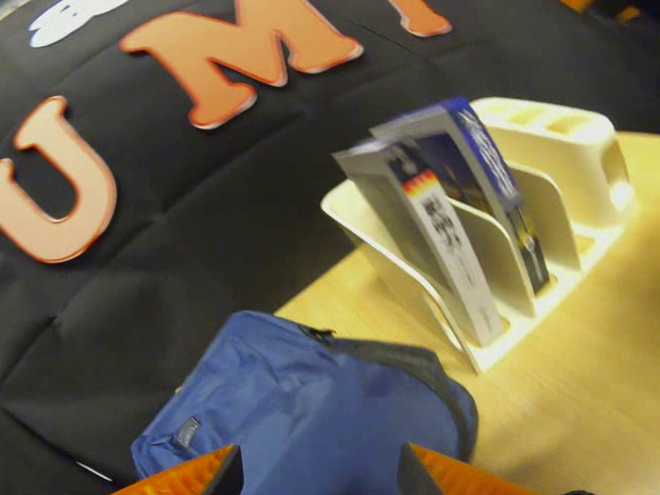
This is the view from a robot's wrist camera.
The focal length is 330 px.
Find the distance between the spot at x=185, y=483 and the camera. (Unit: inches) A rough figure will do.
Answer: 3 inches
Find the distance between the spot at x=463, y=361 and the camera. (Unit: inches) A rough figure will do.
Answer: 12 inches
Find the distance between the spot at x=483, y=136 and the camera. (Unit: inches) A rough figure will do.
Answer: 10 inches
Find the distance between the spot at x=342, y=335 and the camera. (Unit: inches) A rough figure will do.
Answer: 19 inches
Find the distance between the spot at x=493, y=398 and the camera. (Unit: inches) A rough figure will do.
Answer: 10 inches
Find the distance between the spot at x=325, y=283 and the camera. (Unit: inches) A rough figure will do.
Answer: 26 inches
